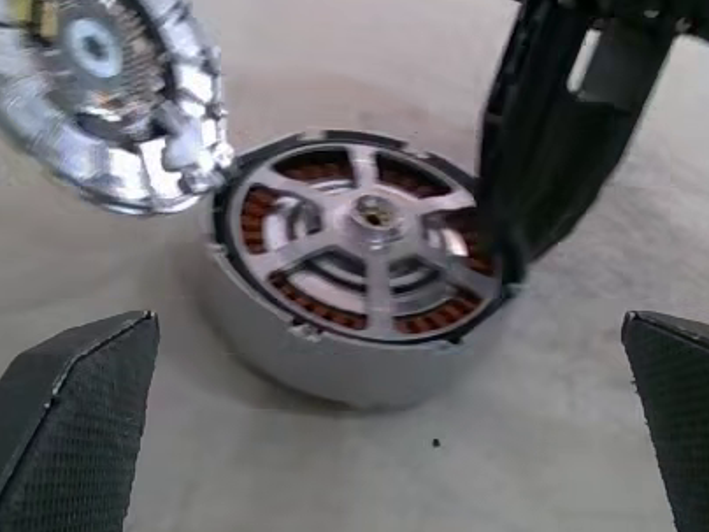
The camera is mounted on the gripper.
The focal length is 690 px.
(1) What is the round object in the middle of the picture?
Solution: An electric motor with copper windings
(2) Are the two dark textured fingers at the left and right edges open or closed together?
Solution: They are open, with a wide gap between them.
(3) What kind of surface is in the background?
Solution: A plain, pale greyish surface
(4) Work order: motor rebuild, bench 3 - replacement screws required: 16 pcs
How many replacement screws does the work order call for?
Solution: 16 pcs
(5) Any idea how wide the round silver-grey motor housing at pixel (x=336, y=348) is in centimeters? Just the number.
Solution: 8.9
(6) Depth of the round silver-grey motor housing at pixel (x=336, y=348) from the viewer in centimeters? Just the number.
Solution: 18.0
